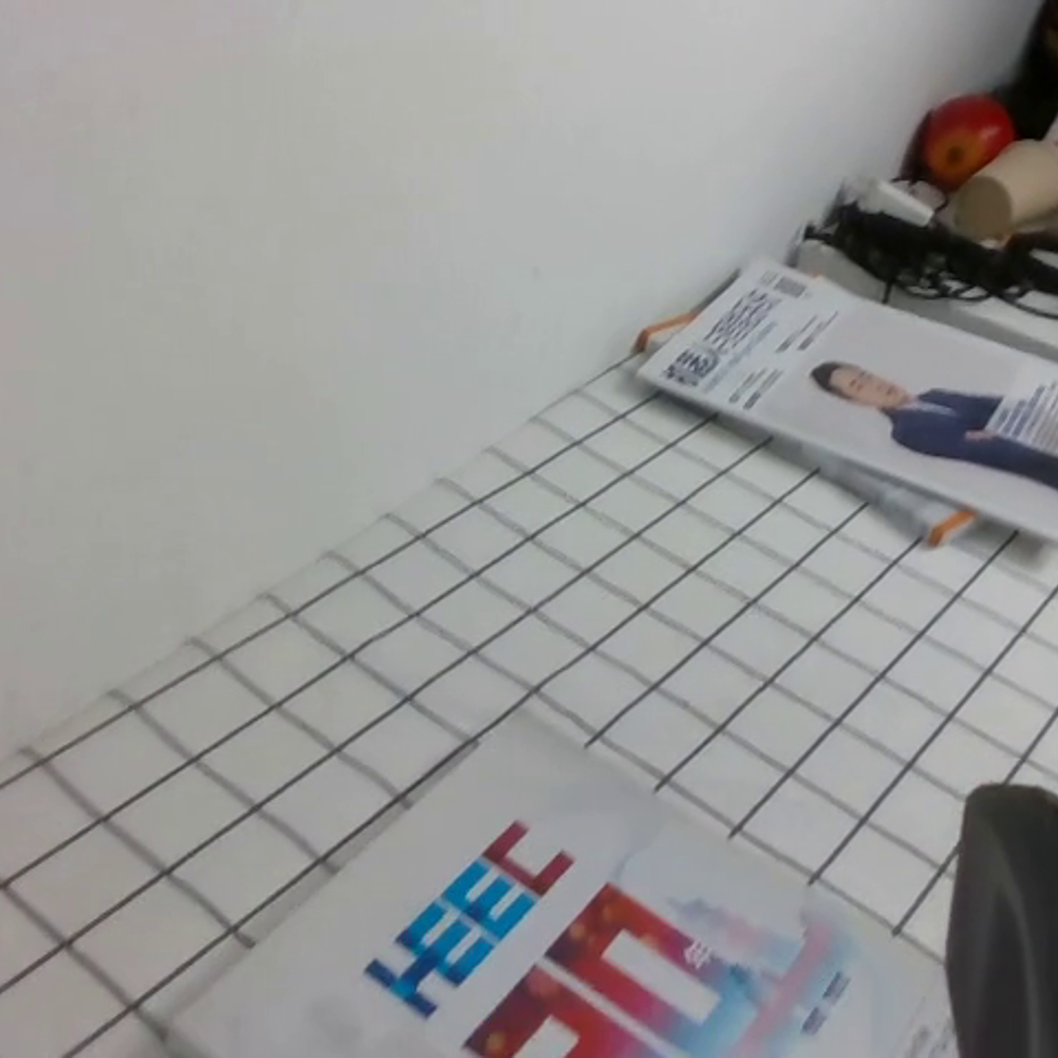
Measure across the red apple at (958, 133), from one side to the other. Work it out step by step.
Real span ~ 6.8 cm
Edge pixels: (938, 109), (985, 165)
Apparent span = sqrt((985 - 938)**2 + (165 - 109)**2) = 73 px
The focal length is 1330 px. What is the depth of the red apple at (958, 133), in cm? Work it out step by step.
Depth = focal length * real span / apparent span = 1330 * 6.8 / 73 = 123.9 cm
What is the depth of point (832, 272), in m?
1.127
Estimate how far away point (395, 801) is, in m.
0.615
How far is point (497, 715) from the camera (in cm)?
66.8
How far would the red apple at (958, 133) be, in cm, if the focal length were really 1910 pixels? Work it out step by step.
Depth = focal length * real span / apparent span = 1910 * 6.8 / 73 = 177.9 cm
